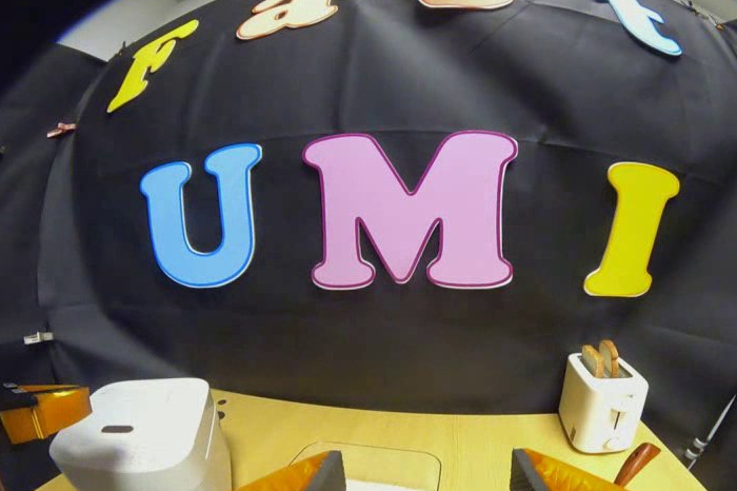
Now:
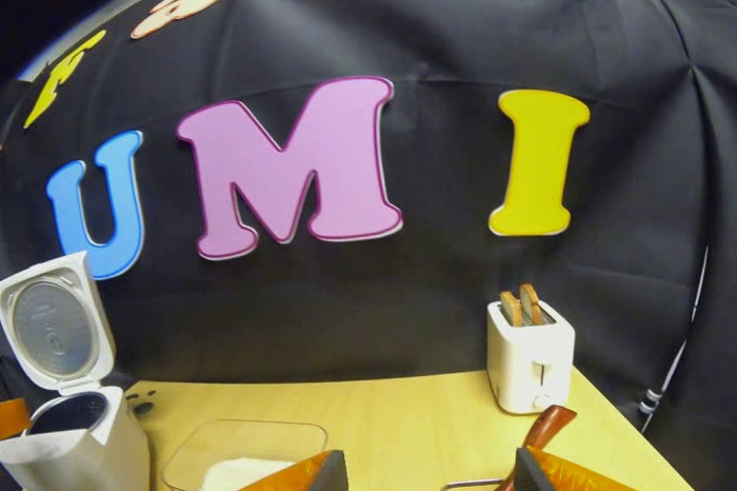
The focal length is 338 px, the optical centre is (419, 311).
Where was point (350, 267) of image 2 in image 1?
[454, 309]
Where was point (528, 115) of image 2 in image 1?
[630, 187]
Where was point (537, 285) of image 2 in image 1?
[616, 341]
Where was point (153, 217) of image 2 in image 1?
[267, 236]
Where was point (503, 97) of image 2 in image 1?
[611, 168]
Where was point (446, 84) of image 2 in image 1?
[563, 148]
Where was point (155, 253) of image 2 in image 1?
[261, 270]
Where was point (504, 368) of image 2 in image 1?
[584, 412]
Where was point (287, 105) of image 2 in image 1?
[417, 149]
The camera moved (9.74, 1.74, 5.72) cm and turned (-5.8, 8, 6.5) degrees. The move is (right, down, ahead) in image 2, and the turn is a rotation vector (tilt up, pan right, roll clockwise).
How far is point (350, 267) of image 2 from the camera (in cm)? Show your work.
In image 1: (454, 309)
Lens distortion: too large to triangulate
Estimated depth ≈ 56.8 cm
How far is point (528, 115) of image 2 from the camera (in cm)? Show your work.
In image 1: (630, 187)
Lens distortion: too large to triangulate
Estimated depth ≈ 44.8 cm
